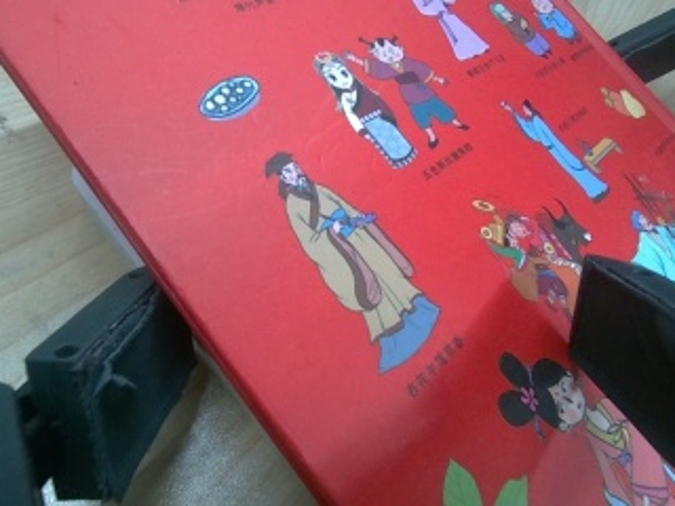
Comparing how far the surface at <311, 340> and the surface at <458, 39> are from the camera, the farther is the surface at <458, 39>.
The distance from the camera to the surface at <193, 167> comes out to 76 millimetres.
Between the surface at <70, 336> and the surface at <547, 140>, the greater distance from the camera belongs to the surface at <547, 140>.
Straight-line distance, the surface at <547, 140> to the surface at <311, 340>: 84 millimetres.
